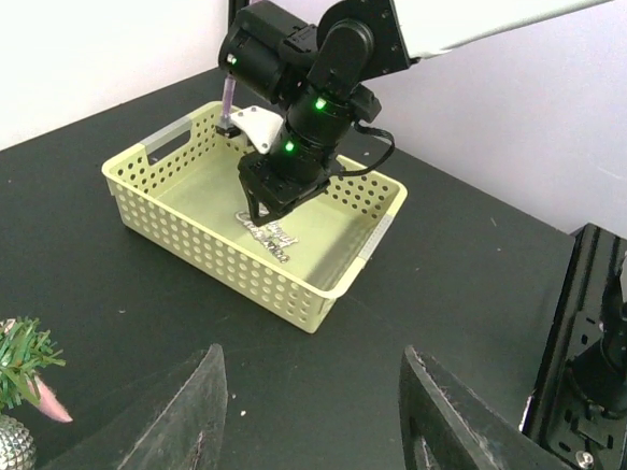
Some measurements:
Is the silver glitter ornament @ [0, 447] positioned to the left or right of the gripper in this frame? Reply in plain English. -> To center on the silver glitter ornament @ [0, 447], the arm must translate left.
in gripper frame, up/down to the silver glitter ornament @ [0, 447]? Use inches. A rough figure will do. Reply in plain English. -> In the tool frame, the silver glitter ornament @ [0, 447]'s up/down displacement from the approach line is 4 inches down.
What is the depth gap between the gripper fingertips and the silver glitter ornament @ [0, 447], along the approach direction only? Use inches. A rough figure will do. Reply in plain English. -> Along the gripper's pointing direction, the silver glitter ornament @ [0, 447] lies ahead of the fingertips by 2 inches.
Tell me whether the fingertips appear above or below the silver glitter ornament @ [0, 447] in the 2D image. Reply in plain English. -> In the 2D image, the fingertips are above the silver glitter ornament @ [0, 447].
